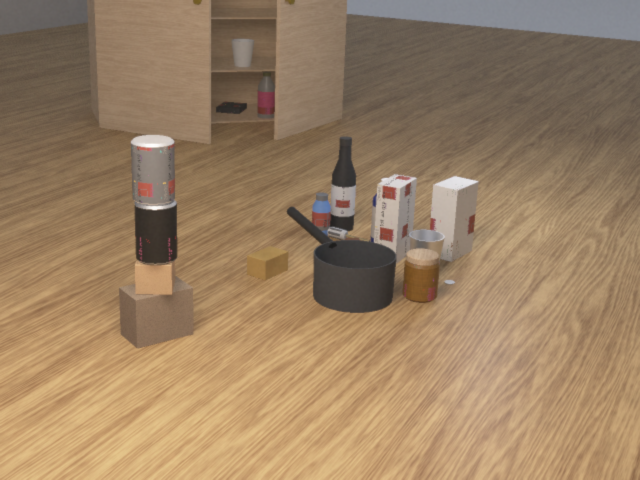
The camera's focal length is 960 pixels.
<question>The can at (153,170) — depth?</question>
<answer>5.4 ft</answer>
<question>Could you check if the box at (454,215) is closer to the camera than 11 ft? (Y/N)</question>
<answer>Y</answer>
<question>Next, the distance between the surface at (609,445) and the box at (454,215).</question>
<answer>2.6 ft</answer>
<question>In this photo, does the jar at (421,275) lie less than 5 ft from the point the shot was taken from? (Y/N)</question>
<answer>N</answer>
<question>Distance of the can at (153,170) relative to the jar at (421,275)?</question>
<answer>2.0 ft</answer>
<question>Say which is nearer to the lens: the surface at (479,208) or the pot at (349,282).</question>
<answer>the pot at (349,282)</answer>
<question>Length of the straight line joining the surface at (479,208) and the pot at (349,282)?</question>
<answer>2.7 ft</answer>
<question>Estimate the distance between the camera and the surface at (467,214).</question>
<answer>7.3 ft</answer>
